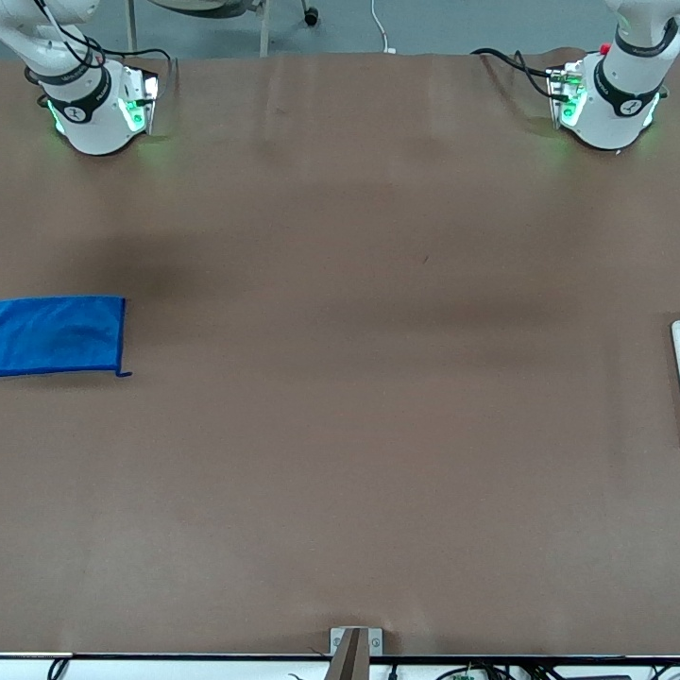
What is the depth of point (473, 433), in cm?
107.8
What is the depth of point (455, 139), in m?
1.301
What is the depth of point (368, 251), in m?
1.208
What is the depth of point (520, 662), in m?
0.957
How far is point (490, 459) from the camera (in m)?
1.061
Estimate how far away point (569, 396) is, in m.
1.100
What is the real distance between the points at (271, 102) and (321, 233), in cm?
34.0
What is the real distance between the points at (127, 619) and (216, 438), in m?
0.315
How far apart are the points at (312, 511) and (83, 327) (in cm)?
55.2
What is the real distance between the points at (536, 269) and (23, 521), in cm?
102.7
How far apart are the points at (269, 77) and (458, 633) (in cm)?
116.5
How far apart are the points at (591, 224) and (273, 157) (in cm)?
66.0
